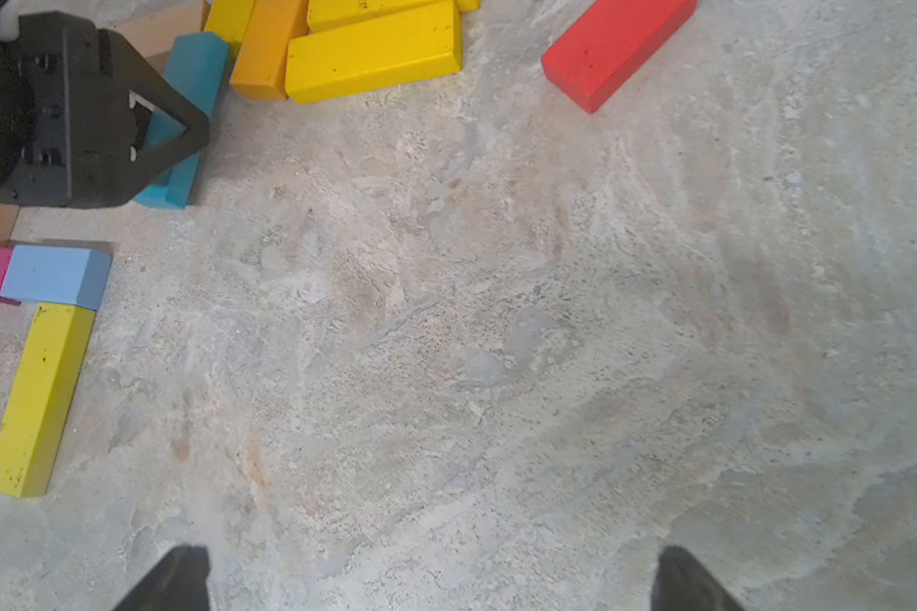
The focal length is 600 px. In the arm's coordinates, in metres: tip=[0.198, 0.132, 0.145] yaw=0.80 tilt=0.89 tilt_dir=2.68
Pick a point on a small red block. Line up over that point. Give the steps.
Small red block: at (646, 5)
Going straight down, the gripper lands at: (560, 521)
Offset right in the image ≈ 0.052 m
Offset up in the image ≈ 0.185 m
Image right, in the arm's axes = (cos(yaw), sin(yaw)) = (cos(0.80), sin(0.80)) = (0.697, 0.717)
Image up, in the arm's axes = (-sin(yaw), cos(yaw)) = (-0.717, 0.697)
Move = offset right · image right + offset up · image up = 0.052 · (0.697, 0.717) + 0.185 · (-0.717, 0.697) = (-0.096, 0.166) m
New position = tip + move = (0.198, 0.132) + (-0.096, 0.166) = (0.102, 0.298) m
Length of the move = √((-0.096)² + 0.166²) = 0.192 m
Lined up before moving (within 0.02 m)? 0.192 ≥ 0.02, so no
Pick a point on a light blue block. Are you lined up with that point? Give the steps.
Light blue block: at (50, 275)
Going straight down, the gripper lands at: (560, 521)
Offset right in the image ≈ -0.260 m
Offset up in the image ≈ 0.106 m
Image right, in the arm's axes = (cos(yaw), sin(yaw)) = (cos(0.80), sin(0.80)) = (0.697, 0.717)
Image up, in the arm's axes = (-sin(yaw), cos(yaw)) = (-0.717, 0.697)
Move = offset right · image right + offset up · image up = -0.260 · (0.697, 0.717) + 0.106 · (-0.717, 0.697) = (-0.257, -0.113) m
New position = tip + move = (0.198, 0.132) + (-0.257, -0.113) = (-0.059, 0.019) m
Length of the move = √((-0.257)² + (-0.113)²) = 0.281 m
Lined up (within 0.02 m)? 0.281 ≥ 0.02, so no
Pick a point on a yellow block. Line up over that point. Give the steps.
Yellow block: at (26, 449)
Going straight down, the gripper lands at: (560, 521)
Offset right in the image ≈ -0.255 m
Offset up in the image ≈ 0.023 m
Image right, in the arm's axes = (cos(yaw), sin(yaw)) = (cos(0.80), sin(0.80)) = (0.697, 0.717)
Image up, in the arm's axes = (-sin(yaw), cos(yaw)) = (-0.717, 0.697)
Move = offset right · image right + offset up · image up = -0.255 · (0.697, 0.717) + 0.023 · (-0.717, 0.697) = (-0.194, -0.167) m
New position = tip + move = (0.198, 0.132) + (-0.194, -0.167) = (0.004, -0.035) m
Length of the move = √((-0.194)² + (-0.167)²) = 0.256 m
Lined up before moving (within 0.02 m)? 0.256 ≥ 0.02, so no
